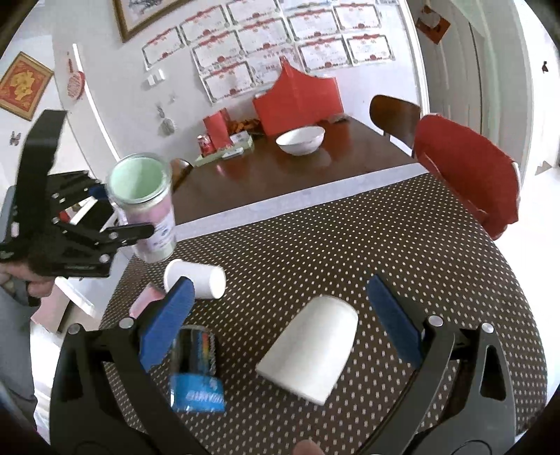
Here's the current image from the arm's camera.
In camera coordinates, the surface at (157,109) has a depth of 106 centimetres.
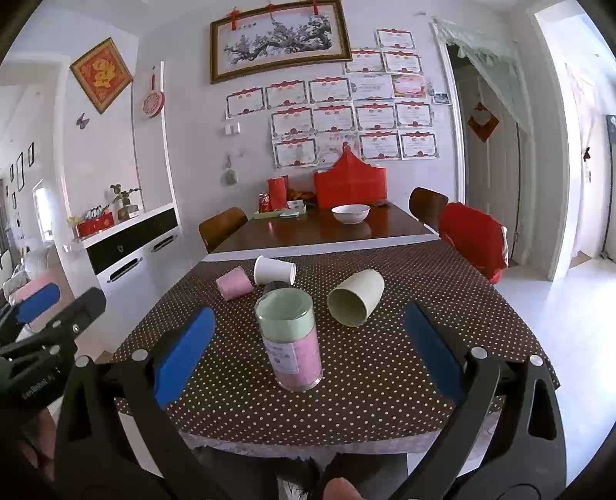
In camera coordinates, the surface at (483,392) has a depth of 4 centimetres.
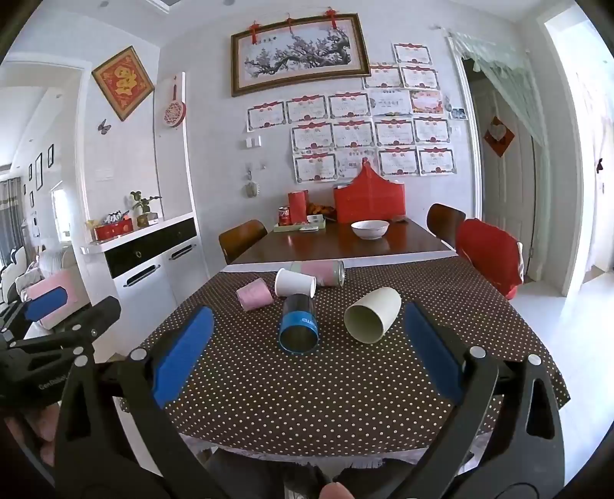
In camera coordinates, the surface at (435,240) has a depth of 87 centimetres.
